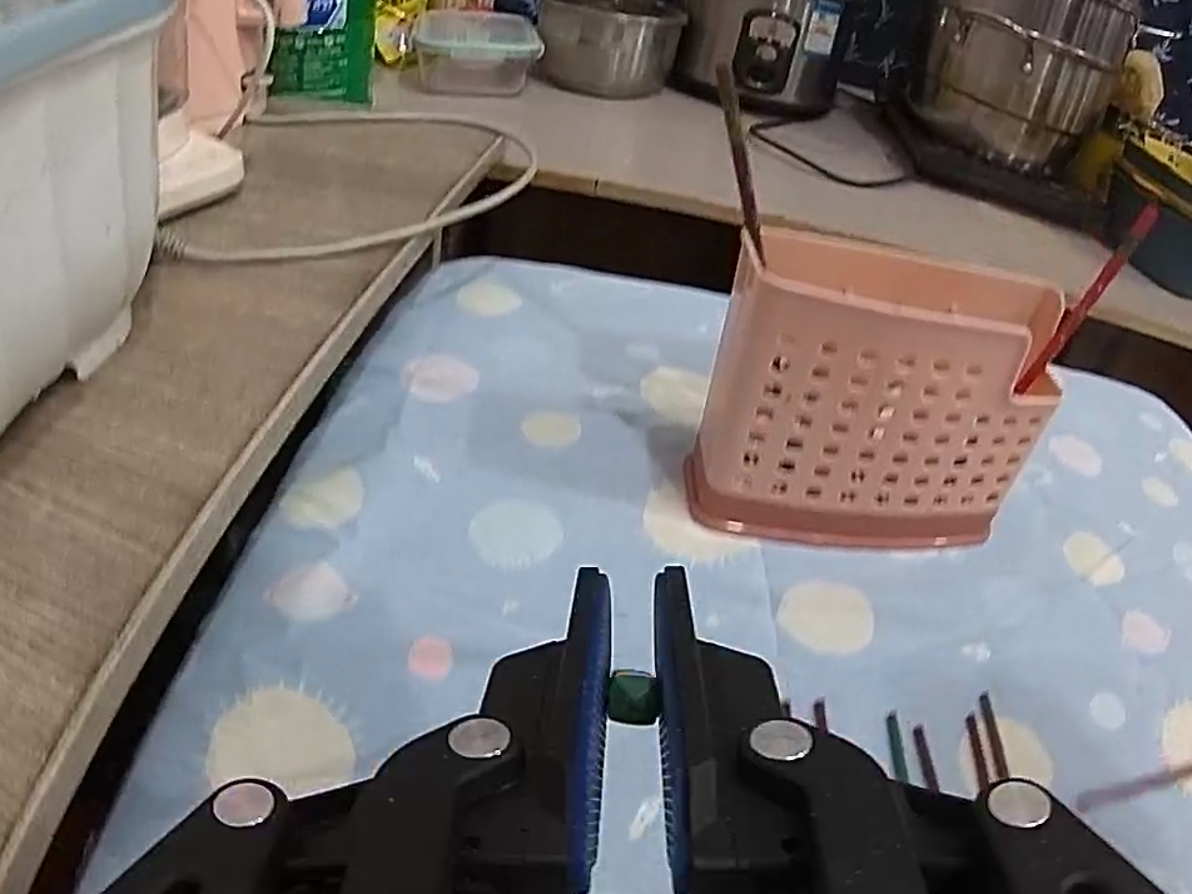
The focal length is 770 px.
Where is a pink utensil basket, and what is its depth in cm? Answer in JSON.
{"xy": [862, 408], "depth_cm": 35.2}
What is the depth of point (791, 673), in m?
0.331
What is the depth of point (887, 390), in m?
0.346
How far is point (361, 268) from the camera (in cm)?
43.4
